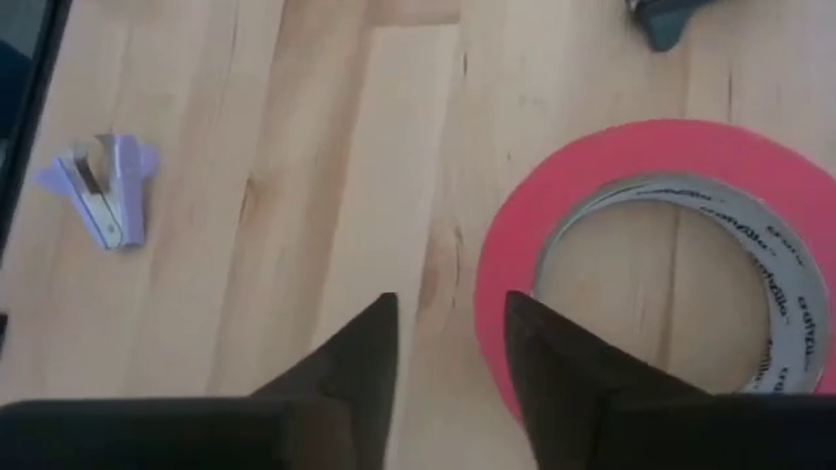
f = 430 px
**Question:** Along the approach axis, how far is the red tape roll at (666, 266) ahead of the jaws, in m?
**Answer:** The red tape roll at (666, 266) is 0.043 meters ahead.

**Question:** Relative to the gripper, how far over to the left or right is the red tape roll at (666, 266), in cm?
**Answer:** Around 8.0 centimeters right.

